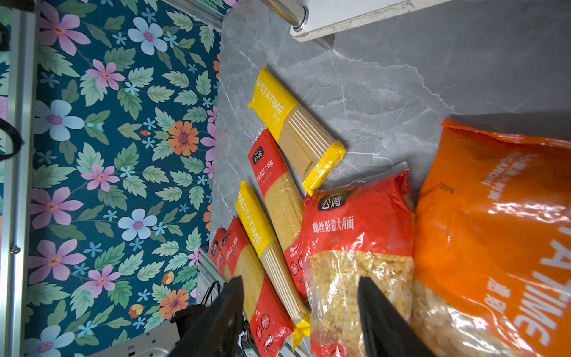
Q: Moving forward 0.1 m along where it's aimed, does the hand stay short of the orange bag @ 492,255?
A. No
B. Yes
A: A
Q: Distance from the jaw tips to the red spaghetti pack @ 357,234 along the approach axis?
A. 0.101 m
B. 0.035 m
C. 0.059 m
A: A
Q: Do we move right or left to line up with the orange bag @ 492,255?
A. left
B. right
A: B
Q: Does the hand's line of travel pass the red spaghetti pack @ 357,234 at a distance of 0.04 m or less?
A. No
B. Yes
A: A
